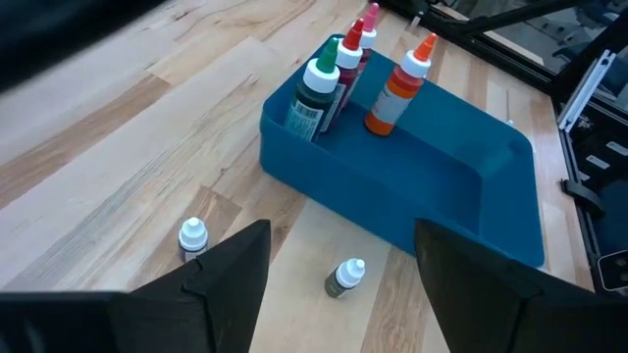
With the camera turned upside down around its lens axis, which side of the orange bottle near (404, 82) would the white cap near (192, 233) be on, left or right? right
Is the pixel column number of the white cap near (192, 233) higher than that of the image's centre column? no
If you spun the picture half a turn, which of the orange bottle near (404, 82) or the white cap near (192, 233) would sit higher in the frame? the white cap
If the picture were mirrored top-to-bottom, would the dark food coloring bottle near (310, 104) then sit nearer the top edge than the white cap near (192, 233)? no
